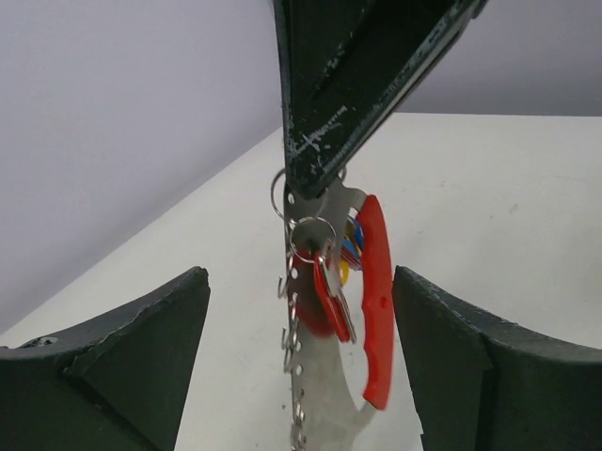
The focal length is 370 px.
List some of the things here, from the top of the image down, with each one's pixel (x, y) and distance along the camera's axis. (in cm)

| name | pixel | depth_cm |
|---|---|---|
| blue key | [357, 233] | 15.8 |
| blue key | [349, 253] | 15.9 |
| red curved handle | [377, 307] | 16.4 |
| red curved handle | [335, 316] | 15.0 |

